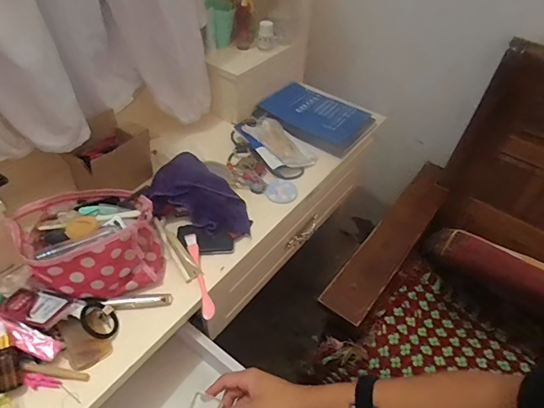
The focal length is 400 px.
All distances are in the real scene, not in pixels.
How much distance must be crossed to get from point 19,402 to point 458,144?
45.35 inches

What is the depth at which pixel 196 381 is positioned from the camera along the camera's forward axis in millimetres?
660

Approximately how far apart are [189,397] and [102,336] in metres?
0.194

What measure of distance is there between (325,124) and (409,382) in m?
0.589

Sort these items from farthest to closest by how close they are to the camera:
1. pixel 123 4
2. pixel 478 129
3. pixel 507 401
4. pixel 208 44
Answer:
pixel 478 129, pixel 208 44, pixel 123 4, pixel 507 401

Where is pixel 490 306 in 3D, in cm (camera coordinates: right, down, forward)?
(53.0, 24.8, 96.8)

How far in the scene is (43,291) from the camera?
566 mm

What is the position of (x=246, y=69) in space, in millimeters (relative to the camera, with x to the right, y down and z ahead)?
(-54, -285, 846)

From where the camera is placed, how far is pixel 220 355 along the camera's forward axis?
0.637 m

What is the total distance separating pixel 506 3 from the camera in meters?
0.787

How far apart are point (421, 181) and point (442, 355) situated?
0.427 metres

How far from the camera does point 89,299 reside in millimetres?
569

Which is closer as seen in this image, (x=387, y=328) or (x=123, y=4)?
(x=123, y=4)

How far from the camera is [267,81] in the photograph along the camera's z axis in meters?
0.940

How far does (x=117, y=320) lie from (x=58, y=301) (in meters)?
0.084

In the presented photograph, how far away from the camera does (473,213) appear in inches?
40.27

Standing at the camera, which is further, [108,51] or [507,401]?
[108,51]

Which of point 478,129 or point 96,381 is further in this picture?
point 478,129

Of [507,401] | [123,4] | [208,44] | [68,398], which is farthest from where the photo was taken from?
[208,44]

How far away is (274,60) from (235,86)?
0.430 ft

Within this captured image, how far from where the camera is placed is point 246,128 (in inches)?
33.81

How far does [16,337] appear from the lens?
51.1 cm

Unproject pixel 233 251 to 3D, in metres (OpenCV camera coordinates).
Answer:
(-0.065, 0.081, 0.678)
